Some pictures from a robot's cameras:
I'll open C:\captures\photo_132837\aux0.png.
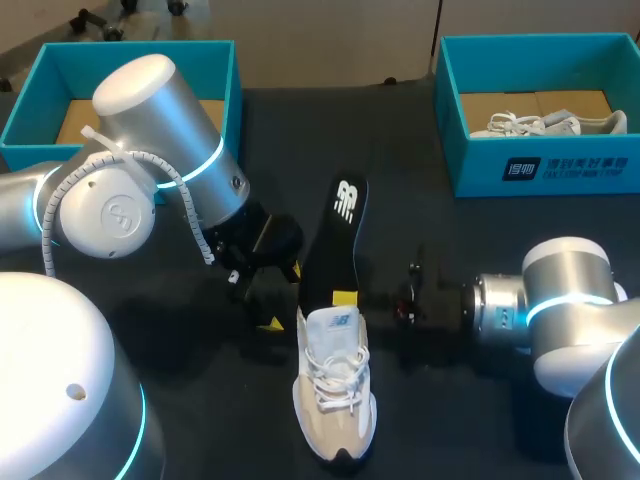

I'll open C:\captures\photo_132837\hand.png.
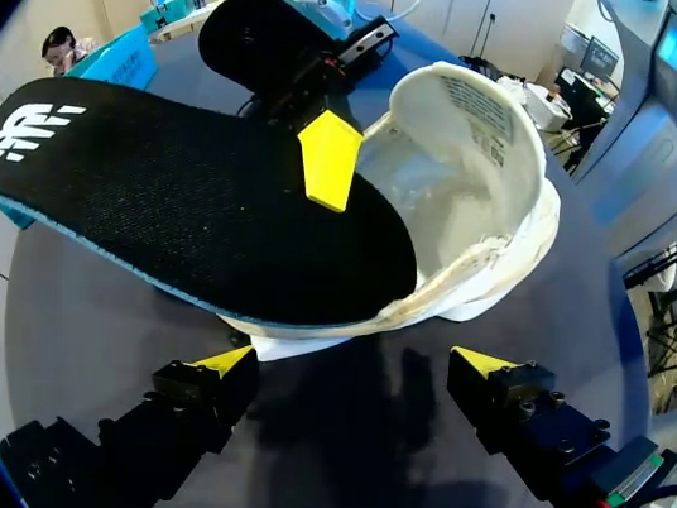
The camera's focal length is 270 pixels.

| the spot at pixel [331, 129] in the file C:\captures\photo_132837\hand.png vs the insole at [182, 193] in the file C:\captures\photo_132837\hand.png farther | the spot at pixel [331, 129] in the file C:\captures\photo_132837\hand.png |
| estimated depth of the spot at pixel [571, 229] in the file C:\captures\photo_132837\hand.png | 226 mm |
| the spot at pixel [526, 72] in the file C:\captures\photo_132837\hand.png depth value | 1618 mm |
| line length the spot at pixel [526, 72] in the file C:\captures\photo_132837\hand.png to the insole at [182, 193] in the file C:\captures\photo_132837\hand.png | 2925 mm |
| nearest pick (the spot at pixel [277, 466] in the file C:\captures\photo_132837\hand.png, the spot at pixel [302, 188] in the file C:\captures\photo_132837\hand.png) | the spot at pixel [302, 188] in the file C:\captures\photo_132837\hand.png |
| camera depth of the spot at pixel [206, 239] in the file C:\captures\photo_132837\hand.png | 70 mm |
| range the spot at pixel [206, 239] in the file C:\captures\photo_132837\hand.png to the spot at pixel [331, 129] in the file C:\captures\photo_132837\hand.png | 69 mm |
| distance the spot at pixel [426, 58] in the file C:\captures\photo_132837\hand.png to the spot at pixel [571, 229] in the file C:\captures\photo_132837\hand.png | 386 mm |
